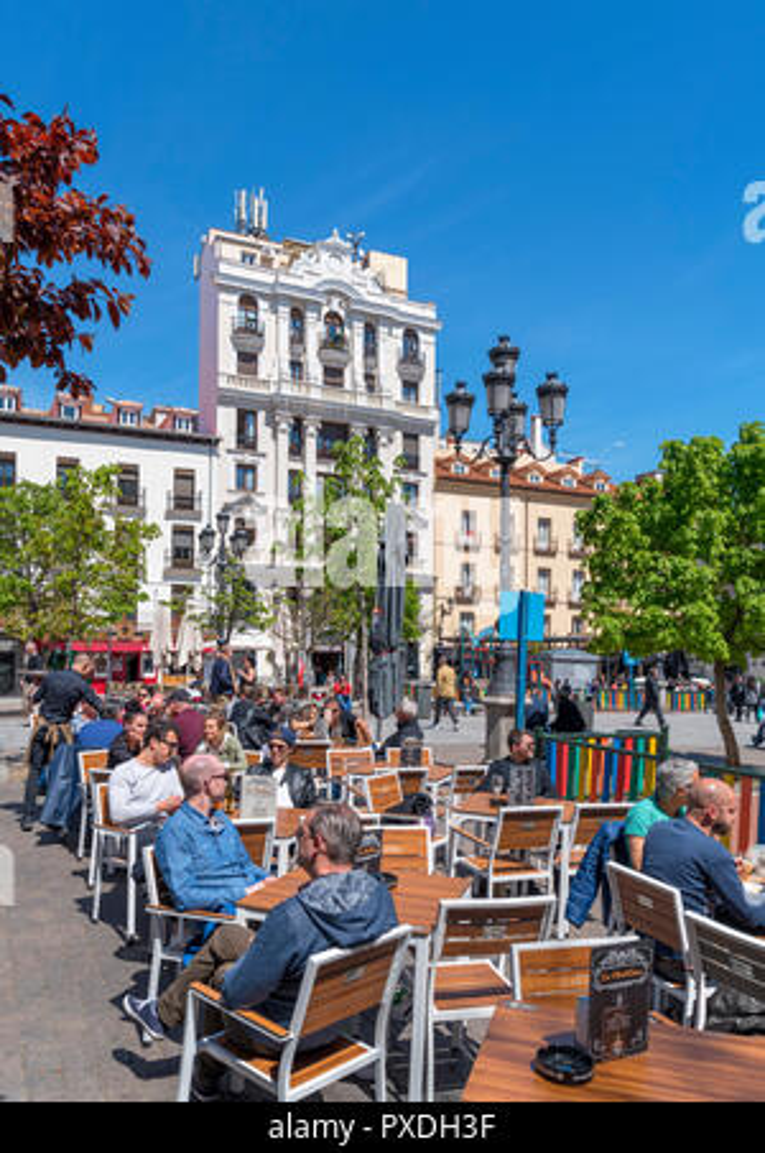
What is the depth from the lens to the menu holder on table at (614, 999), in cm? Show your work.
Opposite edges: (619, 941), (610, 1060)
Physical span across the line of sight ≈ 34.3 cm
Apparent span = sqrt((619 - 610)^2 + (1060 - 941)^2) = 119 px
Focal length ≈ 860 px
Depth = focal length * physical span / apparent span = 860 * 34.3 / 119 = 247.9 cm
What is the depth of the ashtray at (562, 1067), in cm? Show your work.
Opposite edges: (532, 1061), (594, 1069)
Physical span across the line of sight ≈ 17.3 cm
Apparent span = sqrt((594 - 532)^2 + (1069 - 1061)^2) = 63 px
Depth = focal length * physical span / apparent span = 860 * 17.3 / 63 = 236.2 cm
